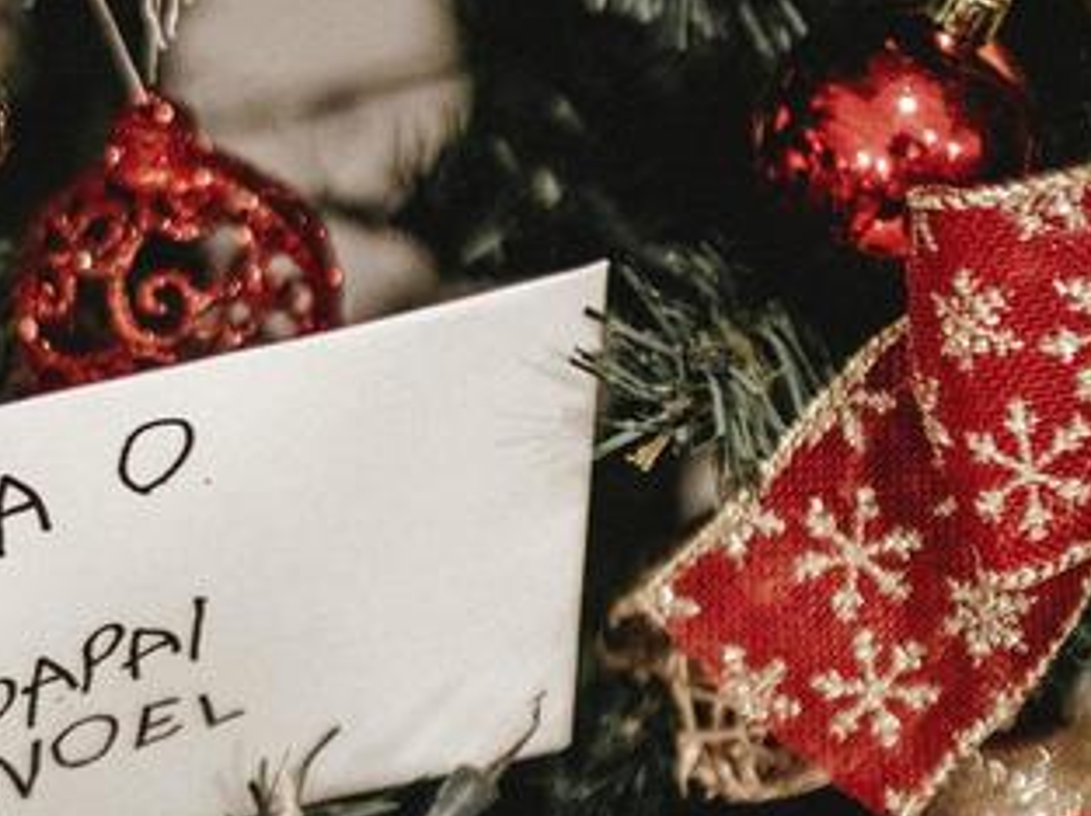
the red glitter bauble at pixel 165,259_width: 62 mm.
camera depth of the white note card at pixel 144,605: 592 mm.
